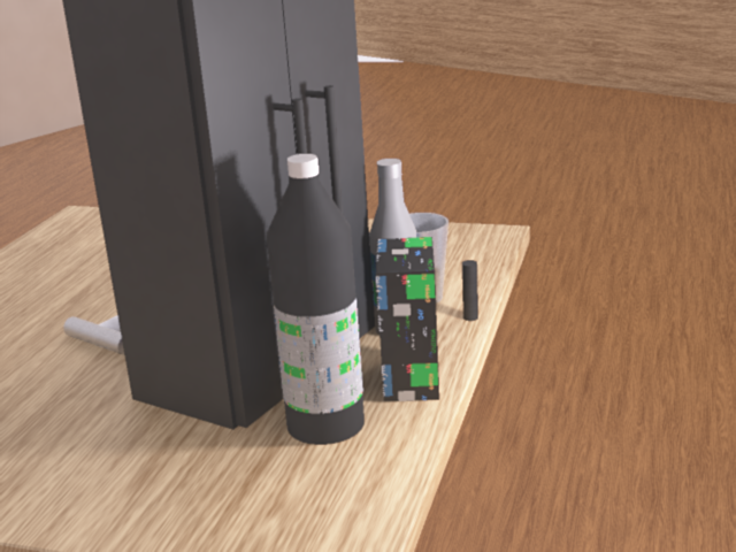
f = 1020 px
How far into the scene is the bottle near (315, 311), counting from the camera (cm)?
104.8
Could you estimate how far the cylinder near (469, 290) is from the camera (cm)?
134.9
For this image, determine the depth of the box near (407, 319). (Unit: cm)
114.3
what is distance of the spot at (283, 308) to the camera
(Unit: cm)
106.1
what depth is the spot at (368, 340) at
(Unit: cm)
133.2
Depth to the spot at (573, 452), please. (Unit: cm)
214.1
